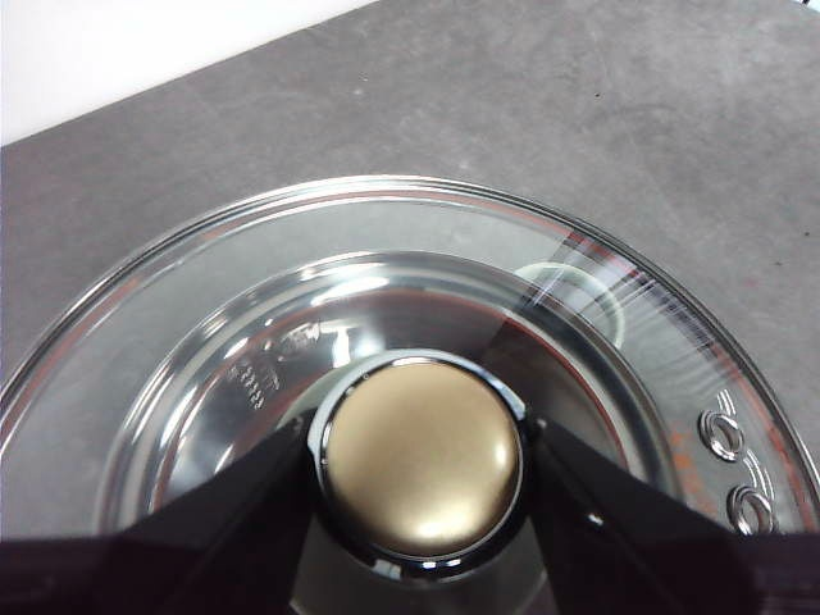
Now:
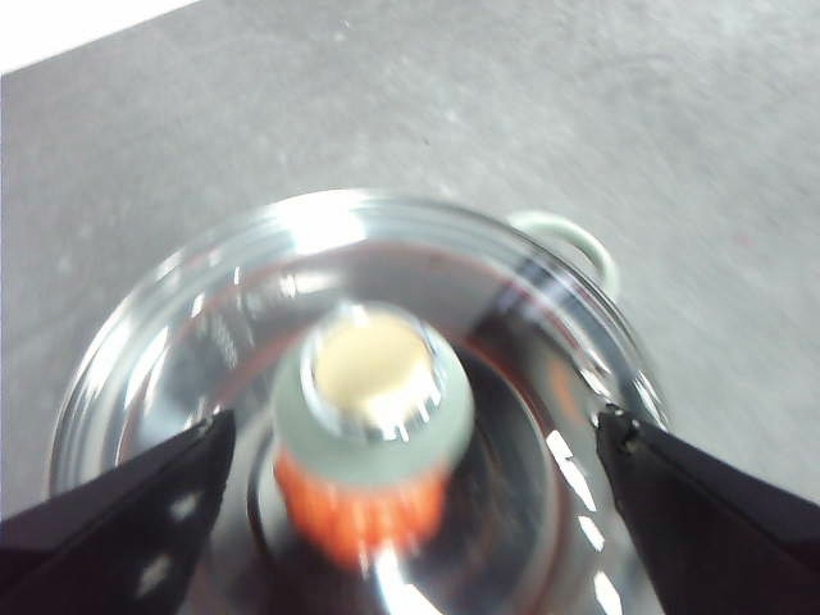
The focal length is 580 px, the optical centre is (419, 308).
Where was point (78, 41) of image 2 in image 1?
[114, 98]
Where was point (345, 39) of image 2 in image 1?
[363, 93]
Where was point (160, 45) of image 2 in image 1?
[190, 101]
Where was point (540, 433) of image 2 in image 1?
hidden
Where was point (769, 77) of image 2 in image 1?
[769, 124]
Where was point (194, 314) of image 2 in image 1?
[226, 356]
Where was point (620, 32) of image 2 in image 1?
[624, 84]
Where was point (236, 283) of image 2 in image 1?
[265, 327]
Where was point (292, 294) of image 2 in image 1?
[316, 334]
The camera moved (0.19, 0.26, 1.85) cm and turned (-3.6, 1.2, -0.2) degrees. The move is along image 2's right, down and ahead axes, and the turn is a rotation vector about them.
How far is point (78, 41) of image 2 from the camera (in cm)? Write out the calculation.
In image 1: (114, 98)
Lens distortion: small
Without the rotation = (114, 98) rotated by (3.6, -1.2, 0.2) degrees = (91, 52)
Shift in x = 91 − 78 = 13 px
Pixels from centre = 91 − 419 = -328 px
Depth = (focal length × move right − pixels from centre × move ahead) ÷ shift = (580 × 0.19 − (-328) × 1.85) ÷ 13 = (110.2 − (-606.8)) ÷ 13 = 717 ÷ 13 = 55.2 cm
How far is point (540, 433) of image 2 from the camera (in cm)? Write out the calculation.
In image 1: hidden, so can't triangulate
Estimated depth ≈ 32.1 cm
